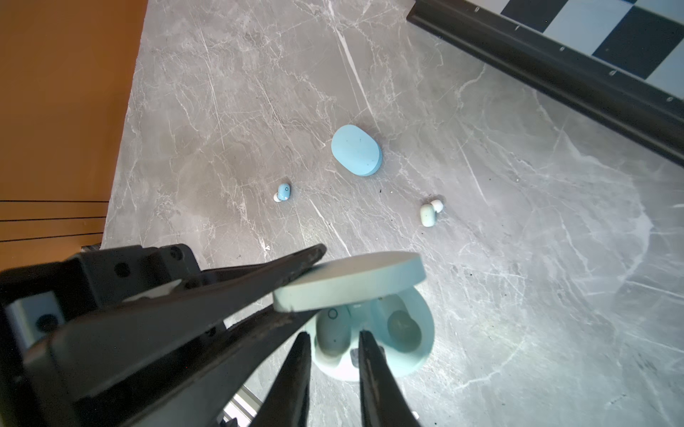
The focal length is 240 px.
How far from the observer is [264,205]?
33.6 centimetres

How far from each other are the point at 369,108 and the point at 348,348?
0.787 feet

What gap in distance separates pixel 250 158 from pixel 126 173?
308 millimetres

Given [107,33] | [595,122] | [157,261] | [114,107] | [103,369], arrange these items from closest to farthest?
[103,369] → [157,261] → [595,122] → [107,33] → [114,107]

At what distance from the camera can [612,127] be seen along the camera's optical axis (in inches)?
7.67

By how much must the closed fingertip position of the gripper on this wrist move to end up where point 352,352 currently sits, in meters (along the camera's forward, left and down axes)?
(0.012, -0.009, 0.010)

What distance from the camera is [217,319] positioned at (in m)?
0.077

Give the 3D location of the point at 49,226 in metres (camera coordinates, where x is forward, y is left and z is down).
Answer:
(0.478, 0.568, 0.037)

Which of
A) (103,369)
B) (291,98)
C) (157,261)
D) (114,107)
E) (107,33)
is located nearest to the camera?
(103,369)

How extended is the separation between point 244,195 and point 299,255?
0.289 m

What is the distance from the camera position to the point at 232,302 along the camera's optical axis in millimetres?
79

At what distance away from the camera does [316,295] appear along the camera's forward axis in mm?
78

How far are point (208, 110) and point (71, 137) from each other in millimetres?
313

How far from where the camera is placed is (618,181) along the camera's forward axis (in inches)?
7.68

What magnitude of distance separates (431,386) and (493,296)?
11.1 centimetres

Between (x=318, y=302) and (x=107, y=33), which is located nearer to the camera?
(x=318, y=302)

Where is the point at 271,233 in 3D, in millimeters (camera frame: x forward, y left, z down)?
(332, 87, 35)

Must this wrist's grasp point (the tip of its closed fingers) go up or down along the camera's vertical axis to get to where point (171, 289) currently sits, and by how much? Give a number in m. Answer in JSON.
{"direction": "up", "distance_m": 0.018}

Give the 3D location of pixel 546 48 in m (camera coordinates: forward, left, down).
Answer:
(0.184, -0.164, -0.114)

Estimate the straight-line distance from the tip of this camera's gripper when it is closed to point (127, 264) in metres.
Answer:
0.095

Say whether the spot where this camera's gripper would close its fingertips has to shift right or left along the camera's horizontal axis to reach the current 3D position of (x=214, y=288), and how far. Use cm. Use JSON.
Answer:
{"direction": "left", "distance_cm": 3.9}

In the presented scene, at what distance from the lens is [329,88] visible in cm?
29.6

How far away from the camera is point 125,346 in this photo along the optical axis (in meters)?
0.070

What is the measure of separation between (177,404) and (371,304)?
74mm

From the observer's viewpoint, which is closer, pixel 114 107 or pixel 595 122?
pixel 595 122

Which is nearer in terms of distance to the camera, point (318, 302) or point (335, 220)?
point (318, 302)

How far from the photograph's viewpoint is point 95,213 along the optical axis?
52.9cm
